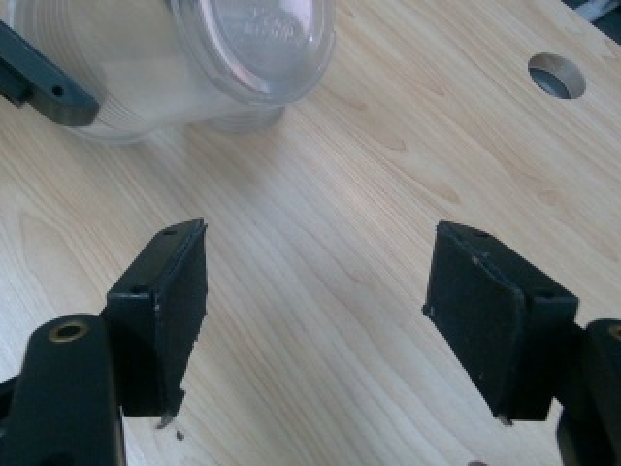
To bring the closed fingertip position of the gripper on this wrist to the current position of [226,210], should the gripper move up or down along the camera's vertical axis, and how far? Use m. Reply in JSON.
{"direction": "up", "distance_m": 0.022}

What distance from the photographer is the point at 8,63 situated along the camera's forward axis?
0.375 ft

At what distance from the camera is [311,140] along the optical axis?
0.285 m

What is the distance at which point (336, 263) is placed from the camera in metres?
0.252

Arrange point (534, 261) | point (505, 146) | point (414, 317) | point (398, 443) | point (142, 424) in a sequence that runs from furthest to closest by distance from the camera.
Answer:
1. point (505, 146)
2. point (534, 261)
3. point (414, 317)
4. point (398, 443)
5. point (142, 424)

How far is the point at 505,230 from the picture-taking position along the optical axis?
0.940 ft

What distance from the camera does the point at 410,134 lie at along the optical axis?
304mm

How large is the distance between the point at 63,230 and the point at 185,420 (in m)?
0.123

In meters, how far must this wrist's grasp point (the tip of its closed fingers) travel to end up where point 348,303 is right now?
0.136

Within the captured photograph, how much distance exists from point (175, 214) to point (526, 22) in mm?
350

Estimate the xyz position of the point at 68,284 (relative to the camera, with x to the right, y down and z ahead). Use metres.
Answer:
(-0.129, 0.027, 0.214)

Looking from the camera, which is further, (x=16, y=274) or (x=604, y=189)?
(x=604, y=189)

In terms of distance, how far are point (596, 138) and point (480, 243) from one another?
315 mm

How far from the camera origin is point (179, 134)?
0.265 m

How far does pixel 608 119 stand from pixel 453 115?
0.438ft

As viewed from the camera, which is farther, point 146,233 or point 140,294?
point 146,233

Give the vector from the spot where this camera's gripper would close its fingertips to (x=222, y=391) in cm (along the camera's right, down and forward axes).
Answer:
(-4.5, 7.2, 9.7)

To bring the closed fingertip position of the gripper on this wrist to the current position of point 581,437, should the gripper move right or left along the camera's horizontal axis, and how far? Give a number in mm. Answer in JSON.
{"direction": "right", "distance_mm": 42}

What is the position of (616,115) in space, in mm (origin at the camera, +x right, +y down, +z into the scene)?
(242, -94, 355)

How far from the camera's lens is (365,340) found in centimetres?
23.7

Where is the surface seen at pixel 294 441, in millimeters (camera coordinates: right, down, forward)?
(-8, 104, 208)

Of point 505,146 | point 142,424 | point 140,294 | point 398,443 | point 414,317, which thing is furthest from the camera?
point 505,146

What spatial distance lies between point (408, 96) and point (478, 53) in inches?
3.36

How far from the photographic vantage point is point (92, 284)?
217mm

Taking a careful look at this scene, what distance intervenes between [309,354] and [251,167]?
12.0 cm

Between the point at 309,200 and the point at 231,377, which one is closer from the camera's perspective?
the point at 231,377

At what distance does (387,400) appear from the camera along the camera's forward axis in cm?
22.6
